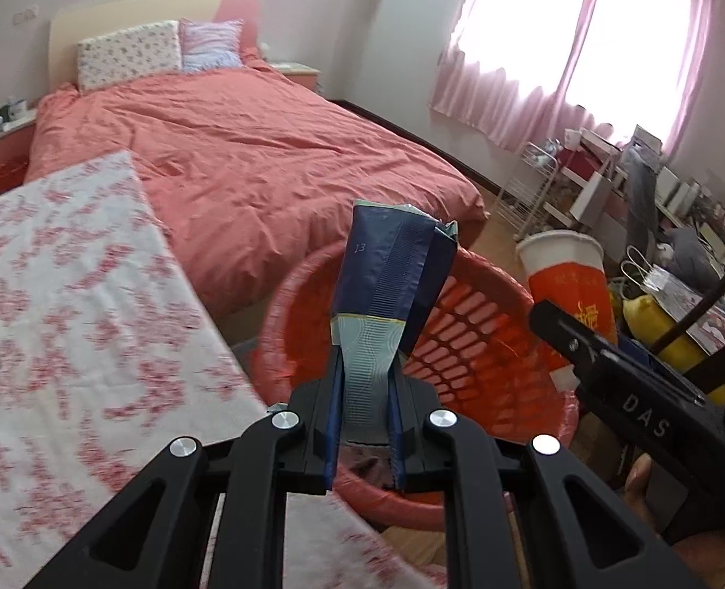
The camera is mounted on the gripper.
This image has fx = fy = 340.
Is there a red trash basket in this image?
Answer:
yes
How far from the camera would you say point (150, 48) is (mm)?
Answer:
1262 mm
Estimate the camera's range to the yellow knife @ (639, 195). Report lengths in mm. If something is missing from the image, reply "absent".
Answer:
absent
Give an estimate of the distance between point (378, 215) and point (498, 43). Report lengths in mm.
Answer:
2480 mm
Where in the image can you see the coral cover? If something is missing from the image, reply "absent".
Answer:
(237, 157)
